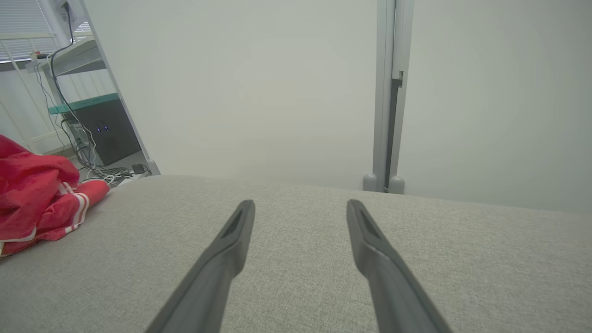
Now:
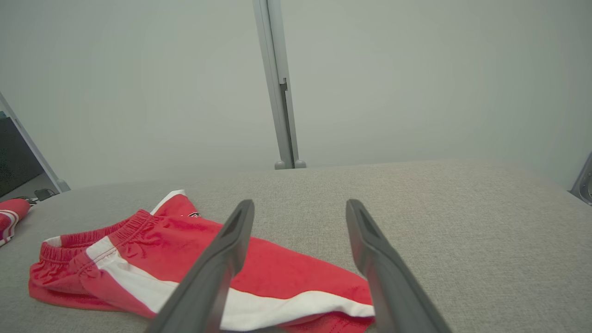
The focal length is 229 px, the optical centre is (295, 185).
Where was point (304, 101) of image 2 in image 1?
[422, 103]
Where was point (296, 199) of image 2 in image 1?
[441, 264]
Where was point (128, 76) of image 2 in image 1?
[222, 63]
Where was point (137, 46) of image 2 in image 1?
[236, 30]
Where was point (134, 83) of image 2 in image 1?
[227, 71]
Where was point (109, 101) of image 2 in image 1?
[201, 89]
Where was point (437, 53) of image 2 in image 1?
out of view
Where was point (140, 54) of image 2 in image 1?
[237, 40]
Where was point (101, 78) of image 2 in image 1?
[197, 65]
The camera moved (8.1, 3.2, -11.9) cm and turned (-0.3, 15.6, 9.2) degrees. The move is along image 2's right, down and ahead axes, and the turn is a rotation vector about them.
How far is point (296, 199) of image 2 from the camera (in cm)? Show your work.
In image 1: (441, 264)
Lens distortion: small
Without the rotation = (441, 264) rotated by (0.3, -15.6, -9.2) degrees = (374, 236)
Disparity in x = 374 - 296 = 78 px
Pixels from centre = 374 - 295 = 79 px
Depth = (focal length · move right - pixels from centre · move ahead) / disparity = (229 · 8.1 - 79 · (-11.9)) / 78 = (1854.9 - (-940.1)) / 78 = 2795 / 78 = 35.8 cm
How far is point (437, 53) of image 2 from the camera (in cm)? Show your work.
In image 1: out of view, so can't triangulate
Depth ≈ 58.9 cm
